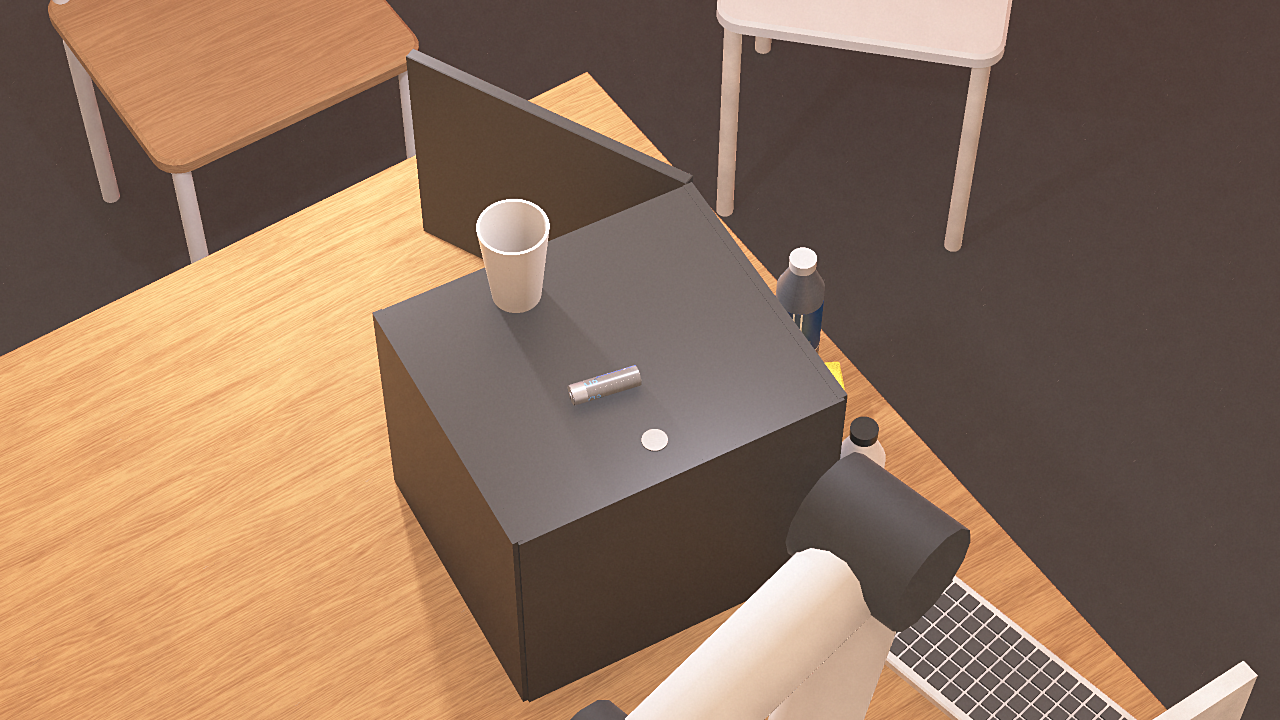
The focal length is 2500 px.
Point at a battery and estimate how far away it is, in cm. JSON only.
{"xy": [604, 385], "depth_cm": 243.8}
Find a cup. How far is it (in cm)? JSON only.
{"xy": [514, 252], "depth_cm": 251.8}
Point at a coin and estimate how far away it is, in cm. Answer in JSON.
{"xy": [654, 440], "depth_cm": 241.9}
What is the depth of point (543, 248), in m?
2.45
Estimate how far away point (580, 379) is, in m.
2.47
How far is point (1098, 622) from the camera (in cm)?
367.3
